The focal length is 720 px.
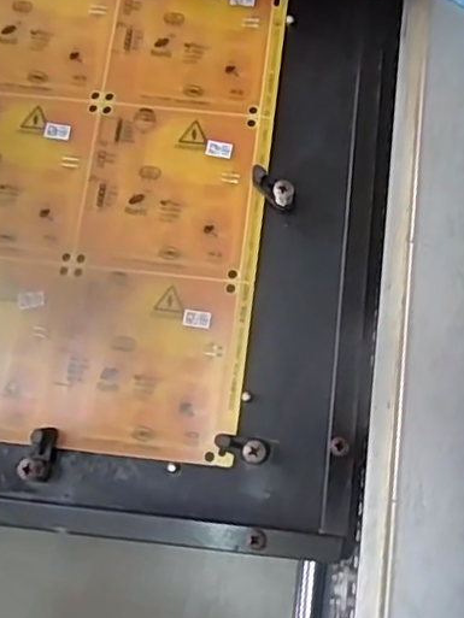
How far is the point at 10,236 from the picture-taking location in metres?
0.294

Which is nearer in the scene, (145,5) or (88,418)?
(88,418)

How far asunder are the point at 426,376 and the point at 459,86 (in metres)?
0.119

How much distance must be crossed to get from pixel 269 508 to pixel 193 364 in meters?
0.061

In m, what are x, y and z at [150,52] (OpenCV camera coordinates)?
(-0.035, -0.110, 0.307)

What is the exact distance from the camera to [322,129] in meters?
0.293

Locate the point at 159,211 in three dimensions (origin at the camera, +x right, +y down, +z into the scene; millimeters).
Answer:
(-29, -40, 291)

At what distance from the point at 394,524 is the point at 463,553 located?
25 millimetres

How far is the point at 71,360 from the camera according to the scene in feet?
0.930

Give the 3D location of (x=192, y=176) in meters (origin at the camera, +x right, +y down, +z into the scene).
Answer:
(-0.016, -0.054, 0.293)

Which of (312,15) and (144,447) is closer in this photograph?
(144,447)

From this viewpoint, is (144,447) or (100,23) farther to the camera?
(100,23)

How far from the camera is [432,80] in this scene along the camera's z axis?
0.284 m

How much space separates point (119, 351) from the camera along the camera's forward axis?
28.2cm

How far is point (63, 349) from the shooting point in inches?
11.20

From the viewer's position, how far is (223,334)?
0.920ft

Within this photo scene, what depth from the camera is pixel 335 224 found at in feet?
0.935

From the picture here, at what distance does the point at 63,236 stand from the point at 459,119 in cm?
16.6

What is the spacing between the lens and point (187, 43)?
306 mm

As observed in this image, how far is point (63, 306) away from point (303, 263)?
96mm

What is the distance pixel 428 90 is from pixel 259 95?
6.9cm
